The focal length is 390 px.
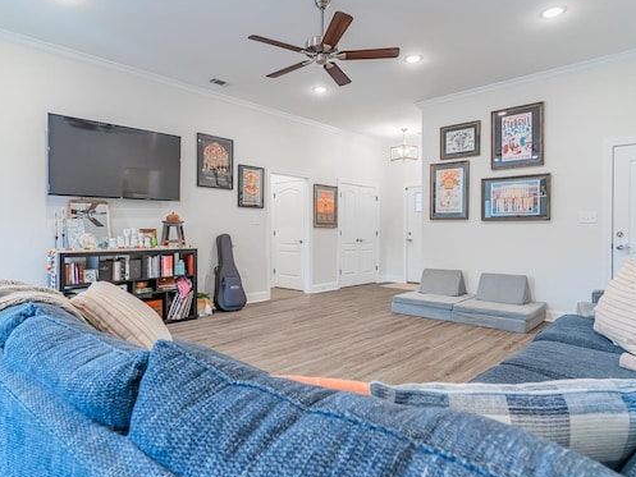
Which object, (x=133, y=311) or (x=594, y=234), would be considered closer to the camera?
(x=133, y=311)

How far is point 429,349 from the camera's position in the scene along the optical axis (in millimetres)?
3460

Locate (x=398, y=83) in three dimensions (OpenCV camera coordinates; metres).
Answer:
(1.00, -1.91, 4.83)

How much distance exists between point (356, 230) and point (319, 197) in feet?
4.07

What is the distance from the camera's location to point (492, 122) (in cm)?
496

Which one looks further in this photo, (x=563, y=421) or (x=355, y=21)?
(x=355, y=21)

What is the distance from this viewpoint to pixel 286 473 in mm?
420

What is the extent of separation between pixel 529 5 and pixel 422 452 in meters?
3.88

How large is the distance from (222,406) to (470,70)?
489cm

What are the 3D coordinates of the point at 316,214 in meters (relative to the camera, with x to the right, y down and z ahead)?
(-0.02, -0.41, 6.70)

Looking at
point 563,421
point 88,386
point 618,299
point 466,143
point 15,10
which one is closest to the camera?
point 563,421

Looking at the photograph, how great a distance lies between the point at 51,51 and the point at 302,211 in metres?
3.94

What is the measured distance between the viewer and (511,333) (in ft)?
13.2

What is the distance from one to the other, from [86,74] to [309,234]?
3756 mm

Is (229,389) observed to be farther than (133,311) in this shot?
No

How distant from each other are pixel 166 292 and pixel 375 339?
95.9 inches

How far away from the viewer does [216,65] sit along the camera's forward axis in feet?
14.4

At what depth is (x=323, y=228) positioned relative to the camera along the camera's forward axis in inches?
270

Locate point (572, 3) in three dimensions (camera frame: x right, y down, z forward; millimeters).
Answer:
(2062, -1904, 3164)

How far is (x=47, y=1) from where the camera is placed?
3.21 metres

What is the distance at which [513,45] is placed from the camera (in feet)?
12.7

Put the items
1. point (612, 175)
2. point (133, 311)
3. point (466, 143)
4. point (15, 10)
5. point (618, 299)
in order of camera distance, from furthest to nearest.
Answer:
point (466, 143) > point (612, 175) > point (15, 10) > point (618, 299) > point (133, 311)

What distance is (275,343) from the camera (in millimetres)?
3680
